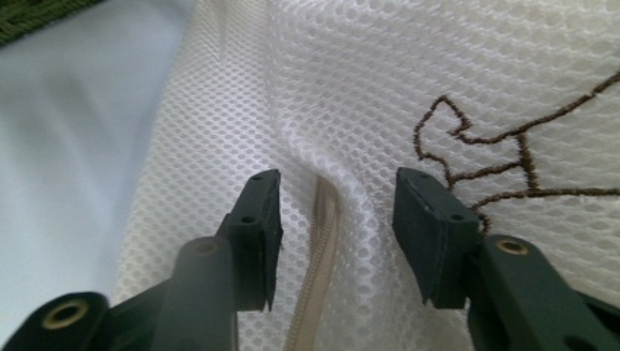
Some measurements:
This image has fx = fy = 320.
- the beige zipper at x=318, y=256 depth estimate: 9.3 centimeters
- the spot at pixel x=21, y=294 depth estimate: 12.3 centimeters
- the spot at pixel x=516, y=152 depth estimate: 8.6 centimeters
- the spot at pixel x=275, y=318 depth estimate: 9.1 centimeters
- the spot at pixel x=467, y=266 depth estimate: 6.8 centimeters
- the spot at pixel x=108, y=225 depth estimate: 13.3 centimeters
